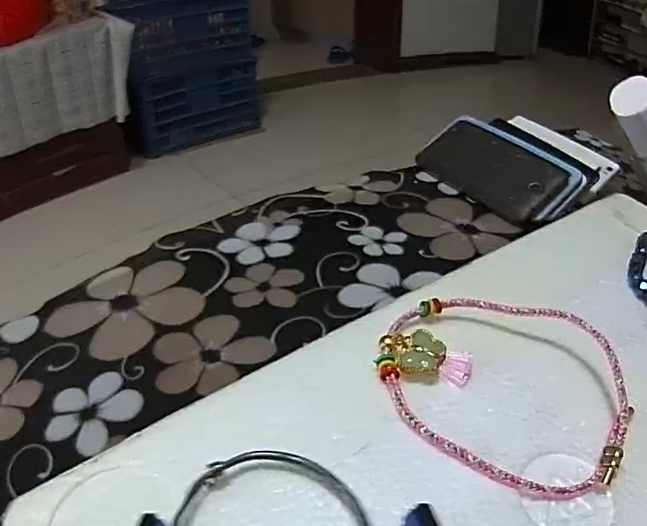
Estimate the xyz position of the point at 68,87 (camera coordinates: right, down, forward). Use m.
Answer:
(-0.667, -0.510, 1.319)

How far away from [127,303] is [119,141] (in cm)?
132.2

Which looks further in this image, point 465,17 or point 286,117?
point 465,17

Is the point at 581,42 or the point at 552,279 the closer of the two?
the point at 552,279

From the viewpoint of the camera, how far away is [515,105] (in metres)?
2.338

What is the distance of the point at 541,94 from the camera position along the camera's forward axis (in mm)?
2598

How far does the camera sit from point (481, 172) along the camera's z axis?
0.476 meters

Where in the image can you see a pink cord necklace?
(608, 355)

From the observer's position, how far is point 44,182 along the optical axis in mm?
1409

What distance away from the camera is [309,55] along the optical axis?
2836 mm

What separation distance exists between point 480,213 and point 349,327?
0.308 meters

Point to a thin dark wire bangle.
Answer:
(280,459)

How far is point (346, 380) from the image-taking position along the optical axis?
0.158 metres

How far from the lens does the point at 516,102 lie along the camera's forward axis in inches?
94.74

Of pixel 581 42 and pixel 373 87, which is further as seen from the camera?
pixel 581 42

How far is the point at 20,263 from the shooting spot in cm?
118.2

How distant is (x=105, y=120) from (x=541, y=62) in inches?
116.31

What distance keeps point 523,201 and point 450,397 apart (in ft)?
1.081

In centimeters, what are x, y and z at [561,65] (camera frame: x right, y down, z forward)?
(161.7, -143.7, 335.2)
